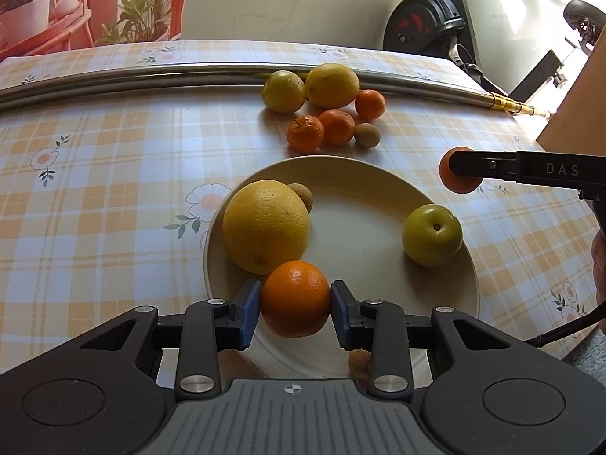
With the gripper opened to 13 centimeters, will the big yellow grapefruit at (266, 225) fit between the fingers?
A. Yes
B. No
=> A.
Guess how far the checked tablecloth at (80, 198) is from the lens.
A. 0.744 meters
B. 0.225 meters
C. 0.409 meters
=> B.
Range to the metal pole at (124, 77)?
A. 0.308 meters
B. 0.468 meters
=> A.
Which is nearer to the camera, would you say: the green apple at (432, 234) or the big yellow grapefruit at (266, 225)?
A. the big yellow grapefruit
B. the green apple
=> A.
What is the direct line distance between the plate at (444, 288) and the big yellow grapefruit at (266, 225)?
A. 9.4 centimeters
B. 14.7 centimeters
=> B.
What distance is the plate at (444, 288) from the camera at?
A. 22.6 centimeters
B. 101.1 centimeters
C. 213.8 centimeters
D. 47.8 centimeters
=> A.
